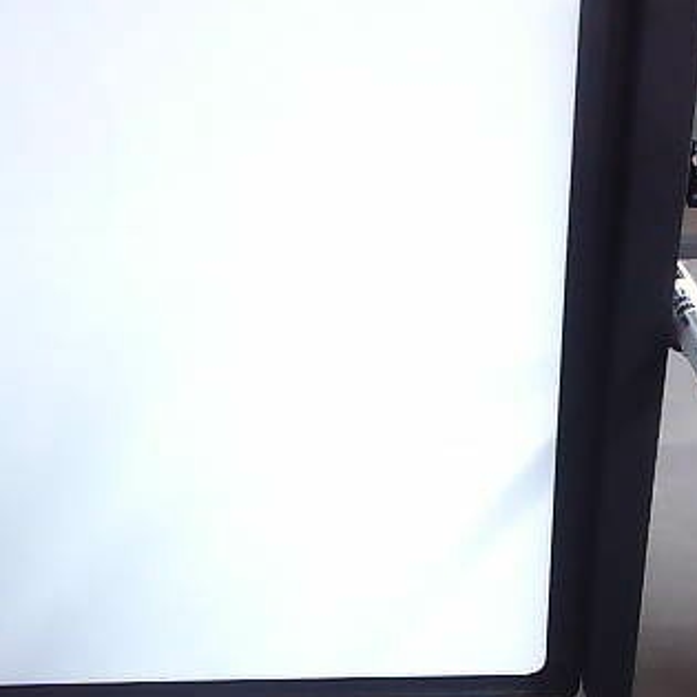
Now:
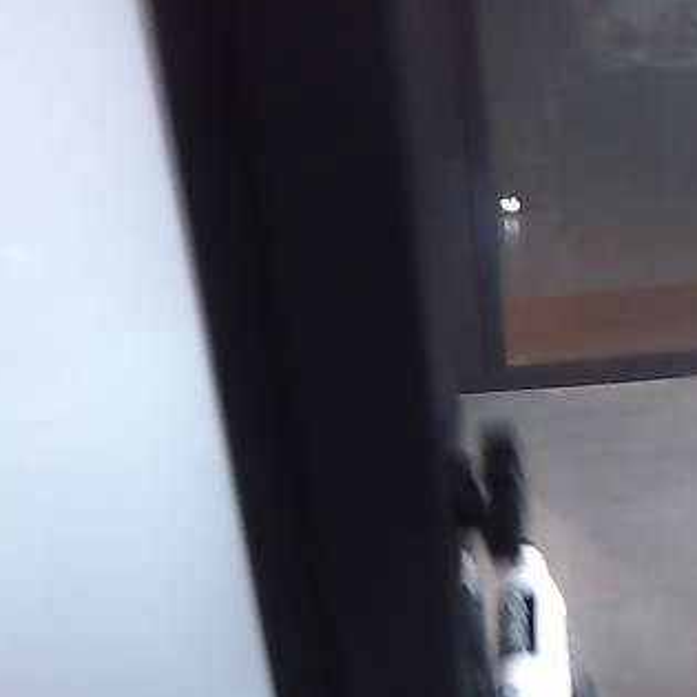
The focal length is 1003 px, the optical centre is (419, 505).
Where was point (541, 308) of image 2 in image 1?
hidden
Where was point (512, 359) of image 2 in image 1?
hidden
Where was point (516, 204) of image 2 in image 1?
hidden
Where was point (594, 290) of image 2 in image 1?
hidden
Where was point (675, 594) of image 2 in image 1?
hidden
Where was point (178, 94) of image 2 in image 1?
out of view
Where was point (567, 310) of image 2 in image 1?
hidden
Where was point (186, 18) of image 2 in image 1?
out of view
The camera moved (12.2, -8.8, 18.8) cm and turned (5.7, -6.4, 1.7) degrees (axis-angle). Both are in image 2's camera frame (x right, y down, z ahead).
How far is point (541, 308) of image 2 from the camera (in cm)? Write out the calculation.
In image 1: hidden, so can't triangulate
Depth by eye ≈ 289.9 cm
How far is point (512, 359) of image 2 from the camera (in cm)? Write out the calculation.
In image 1: hidden, so can't triangulate
Depth by eye ≈ 296.9 cm
